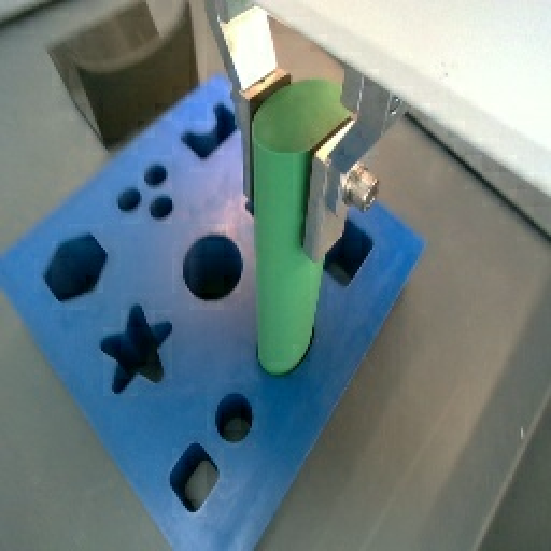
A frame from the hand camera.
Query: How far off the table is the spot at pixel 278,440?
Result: The spot at pixel 278,440 is 0.049 m above the table.
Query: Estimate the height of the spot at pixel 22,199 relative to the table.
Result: The spot at pixel 22,199 is 0.000 m above the table.
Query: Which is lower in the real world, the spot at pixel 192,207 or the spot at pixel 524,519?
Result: The one that's lower is the spot at pixel 524,519.
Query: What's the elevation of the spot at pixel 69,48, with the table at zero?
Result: The spot at pixel 69,48 is 0.029 m above the table.
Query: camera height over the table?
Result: The lens's height over the table is 0.257 m.
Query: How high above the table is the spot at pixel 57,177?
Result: The spot at pixel 57,177 is 0.000 m above the table.
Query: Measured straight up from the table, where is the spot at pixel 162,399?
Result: Measured up from the table, the spot at pixel 162,399 is at 0.049 m.
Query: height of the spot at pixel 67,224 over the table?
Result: Measured up from the table, the spot at pixel 67,224 is at 0.050 m.
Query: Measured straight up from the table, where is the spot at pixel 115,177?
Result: Measured up from the table, the spot at pixel 115,177 is at 0.050 m.
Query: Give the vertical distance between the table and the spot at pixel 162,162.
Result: Measured up from the table, the spot at pixel 162,162 is at 0.050 m.
